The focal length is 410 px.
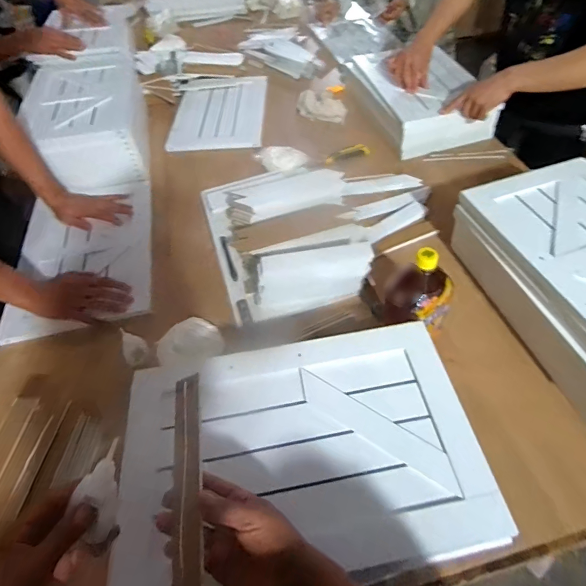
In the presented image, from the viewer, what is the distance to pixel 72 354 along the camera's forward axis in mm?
761

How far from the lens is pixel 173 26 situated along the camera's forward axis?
68.13 inches

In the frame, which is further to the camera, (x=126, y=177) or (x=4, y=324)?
(x=126, y=177)

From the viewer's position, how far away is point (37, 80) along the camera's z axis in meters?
1.192

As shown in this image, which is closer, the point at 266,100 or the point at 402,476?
the point at 402,476

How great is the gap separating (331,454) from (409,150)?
0.819 m

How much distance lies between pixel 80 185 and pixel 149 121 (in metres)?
0.389

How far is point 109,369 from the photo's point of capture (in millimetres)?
749

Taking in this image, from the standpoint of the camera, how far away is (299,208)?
0.893m

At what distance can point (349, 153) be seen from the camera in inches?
42.84

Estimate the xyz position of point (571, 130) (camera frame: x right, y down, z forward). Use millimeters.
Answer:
(777, -453, 1085)

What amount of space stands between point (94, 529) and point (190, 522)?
79 millimetres

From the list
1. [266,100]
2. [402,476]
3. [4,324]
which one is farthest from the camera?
[266,100]

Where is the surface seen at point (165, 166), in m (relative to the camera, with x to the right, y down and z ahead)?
(-0.356, -0.359, 1.141)

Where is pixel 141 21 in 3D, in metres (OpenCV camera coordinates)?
(-0.688, -1.233, 1.784)

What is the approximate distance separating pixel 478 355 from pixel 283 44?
1438 mm

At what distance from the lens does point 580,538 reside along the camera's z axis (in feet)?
1.796

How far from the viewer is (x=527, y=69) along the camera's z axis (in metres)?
0.840

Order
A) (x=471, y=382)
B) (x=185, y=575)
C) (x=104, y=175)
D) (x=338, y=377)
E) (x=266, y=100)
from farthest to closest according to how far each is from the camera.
(x=266, y=100) → (x=104, y=175) → (x=471, y=382) → (x=338, y=377) → (x=185, y=575)

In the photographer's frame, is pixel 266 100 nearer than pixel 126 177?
No

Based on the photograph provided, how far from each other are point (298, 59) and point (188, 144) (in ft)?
2.054

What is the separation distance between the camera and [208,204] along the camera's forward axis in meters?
0.983

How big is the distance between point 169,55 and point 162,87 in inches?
10.07
